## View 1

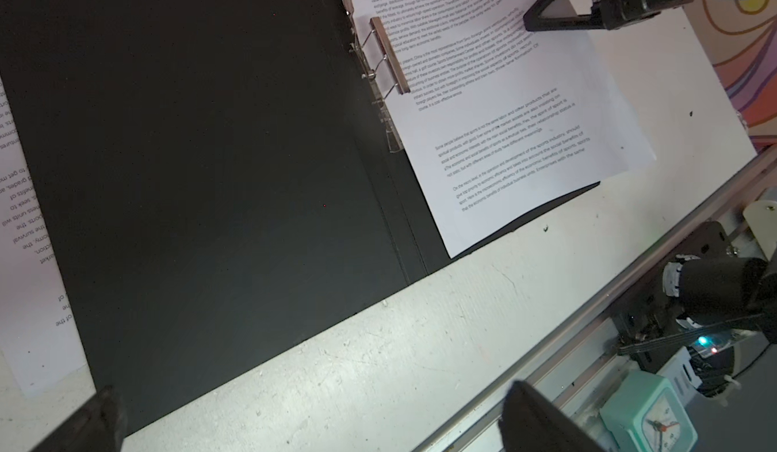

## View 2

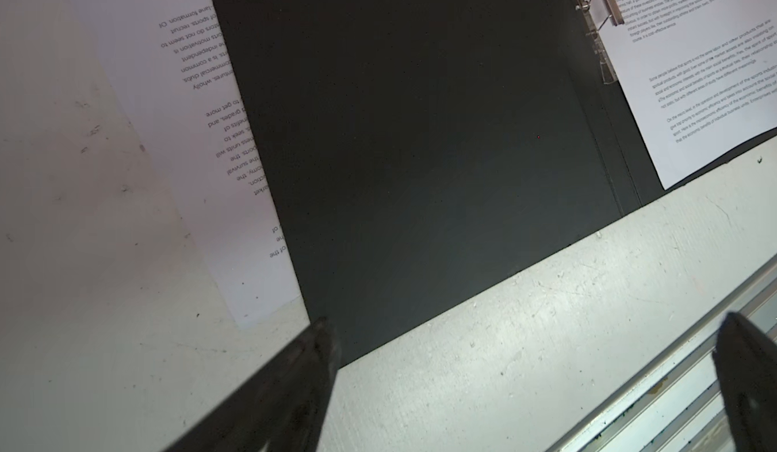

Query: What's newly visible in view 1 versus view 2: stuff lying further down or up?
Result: up
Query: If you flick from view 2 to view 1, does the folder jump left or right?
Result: left
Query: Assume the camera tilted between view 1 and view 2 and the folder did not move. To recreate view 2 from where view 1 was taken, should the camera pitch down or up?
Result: down
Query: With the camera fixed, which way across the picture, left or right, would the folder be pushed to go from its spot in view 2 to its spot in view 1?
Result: left
